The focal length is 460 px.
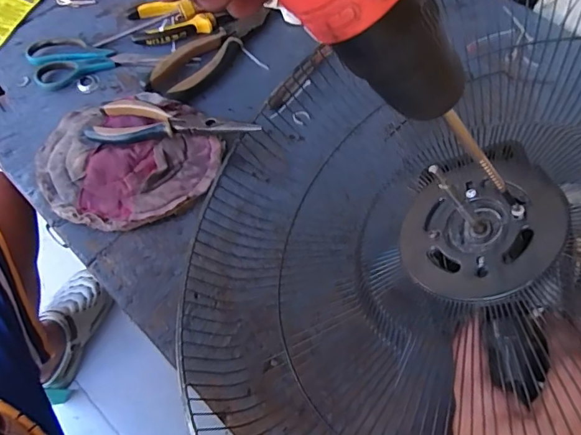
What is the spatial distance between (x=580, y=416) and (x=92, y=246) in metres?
0.42

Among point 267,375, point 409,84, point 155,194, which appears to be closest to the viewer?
point 409,84

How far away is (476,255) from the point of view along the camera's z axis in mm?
324

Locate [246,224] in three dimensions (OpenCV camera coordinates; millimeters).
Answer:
(-45, 7, 466)

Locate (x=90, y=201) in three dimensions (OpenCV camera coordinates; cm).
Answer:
(-20.4, -1.6, 46.6)

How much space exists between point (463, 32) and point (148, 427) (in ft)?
3.11

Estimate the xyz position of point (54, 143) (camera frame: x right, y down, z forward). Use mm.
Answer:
(-260, -81, 503)

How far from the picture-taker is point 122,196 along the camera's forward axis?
1.556 ft

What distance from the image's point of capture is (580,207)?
45.4cm

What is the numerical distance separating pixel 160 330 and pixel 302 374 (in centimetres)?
13.3

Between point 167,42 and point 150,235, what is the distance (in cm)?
27.1

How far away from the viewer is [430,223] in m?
0.36

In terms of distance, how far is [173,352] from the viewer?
412 mm

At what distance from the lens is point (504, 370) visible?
0.30 meters

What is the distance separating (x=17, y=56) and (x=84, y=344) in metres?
0.68

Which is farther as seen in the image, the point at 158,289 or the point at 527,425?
the point at 158,289

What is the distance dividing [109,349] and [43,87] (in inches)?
27.19

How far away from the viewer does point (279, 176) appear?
19.15 inches

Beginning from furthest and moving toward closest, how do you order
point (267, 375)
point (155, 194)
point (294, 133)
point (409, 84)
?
point (294, 133) → point (155, 194) → point (267, 375) → point (409, 84)

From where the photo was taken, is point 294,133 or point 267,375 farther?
point 294,133

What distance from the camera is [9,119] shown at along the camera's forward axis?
53.5cm

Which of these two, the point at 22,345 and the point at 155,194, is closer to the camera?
the point at 155,194

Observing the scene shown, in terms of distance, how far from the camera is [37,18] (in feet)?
2.01
